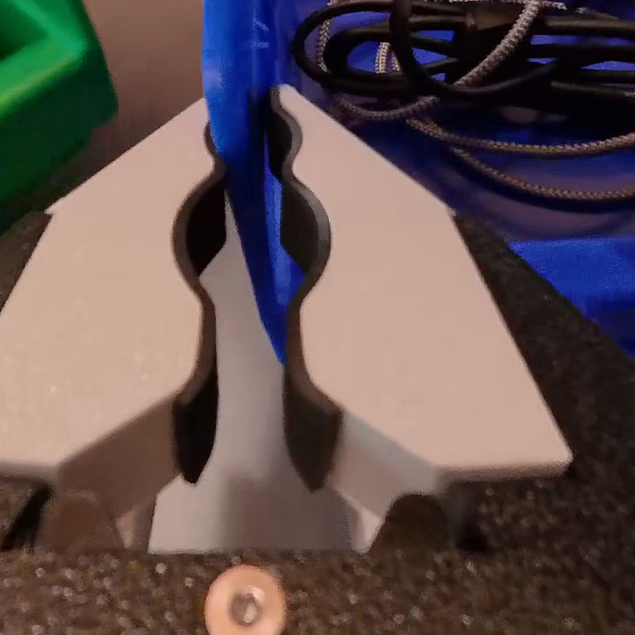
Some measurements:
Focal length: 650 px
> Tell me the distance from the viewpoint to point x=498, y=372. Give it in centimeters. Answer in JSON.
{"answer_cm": 8.0}
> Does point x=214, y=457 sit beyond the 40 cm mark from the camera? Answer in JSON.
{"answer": false}
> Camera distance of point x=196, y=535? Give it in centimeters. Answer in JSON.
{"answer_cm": 17.0}
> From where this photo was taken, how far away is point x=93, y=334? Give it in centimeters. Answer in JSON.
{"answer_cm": 7.8}
